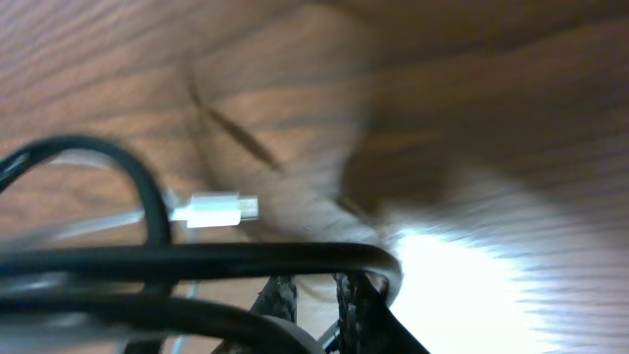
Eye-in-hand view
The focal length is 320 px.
nearest to cam (the spot at (256, 146)|the spot at (403, 82)):
The spot at (403, 82).
spatial distance the spot at (207, 65) to the spot at (403, 82):
3.0 in.
the spot at (207, 65) depth value:
5.0 in.
sensor-to-spot at (376, 140) distance:
4.3 in.
camera-to-spot at (433, 226) distance:
4.2 in.
the spot at (539, 258) → the spot at (256, 146) length:
4.1 in.
